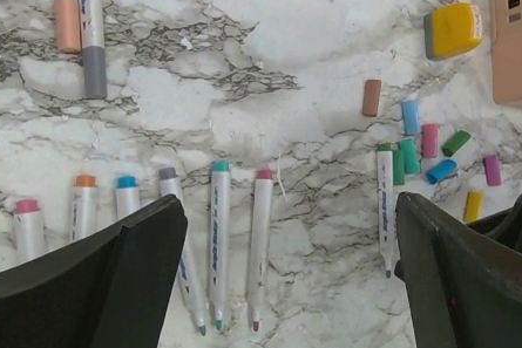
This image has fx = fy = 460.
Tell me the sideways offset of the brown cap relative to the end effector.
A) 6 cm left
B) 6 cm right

B)

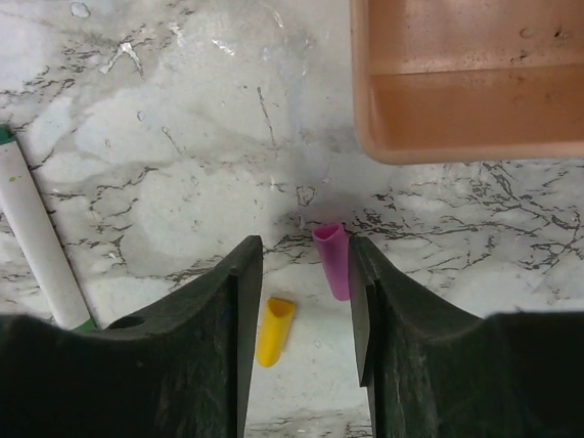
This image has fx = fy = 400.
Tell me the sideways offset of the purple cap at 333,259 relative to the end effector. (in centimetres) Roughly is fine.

1 cm right

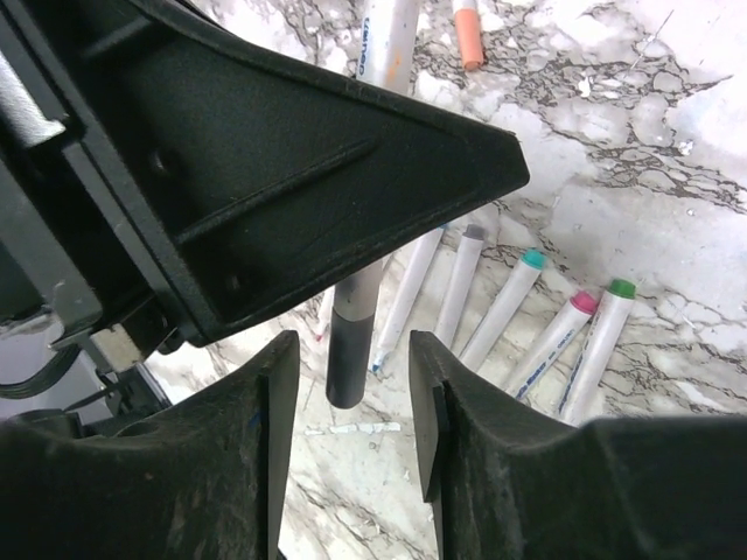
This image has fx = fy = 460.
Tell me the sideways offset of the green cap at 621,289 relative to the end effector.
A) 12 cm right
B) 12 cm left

A)

